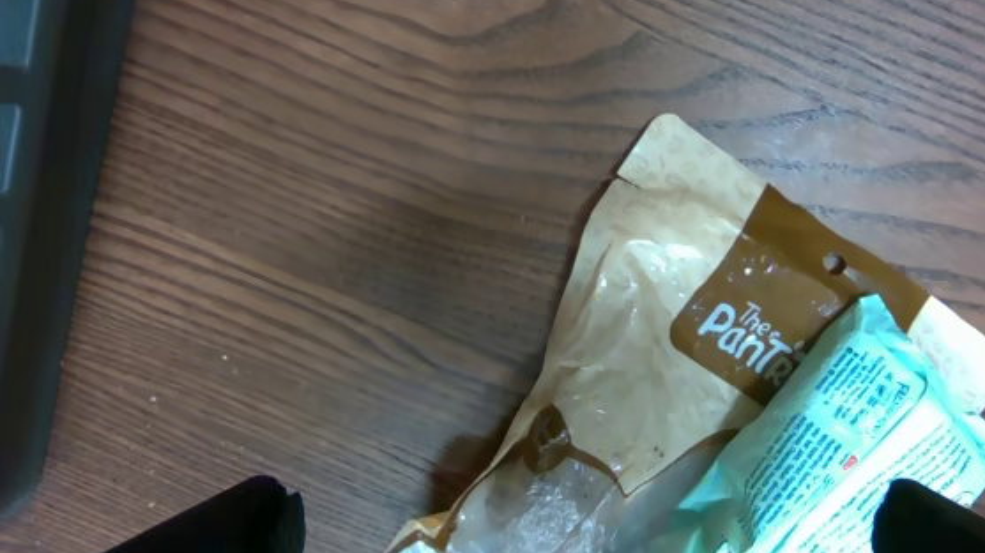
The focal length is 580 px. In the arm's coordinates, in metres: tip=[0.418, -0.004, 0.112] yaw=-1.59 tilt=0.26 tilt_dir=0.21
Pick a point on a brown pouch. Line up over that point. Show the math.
Brown pouch: at (672, 359)
Going straight down, the gripper lands at: (581, 357)
Gap right in the image ≈ 0.030 m
Gap up in the image ≈ -0.001 m
Image right, in the arm's axes = (cos(yaw), sin(yaw)) = (cos(-1.59), sin(-1.59)) = (-0.019, -1.000)
Image up, in the arm's axes = (-sin(yaw), cos(yaw)) = (1.000, -0.019)
Move = gap right × image right + gap up × image up = 0.030 × (-0.019, -1.000) + (-0.001) × (1.000, -0.019) = (-0.002, -0.030) m
Target = tip + move = (0.418, -0.004) + (-0.002, -0.030) = (0.416, -0.034) m
Distance to move = √((-0.002)² + (-0.030)²) = 0.030 m
Lined up to begin with (within 0.02 m)? 0.030 ≥ 0.02, so no
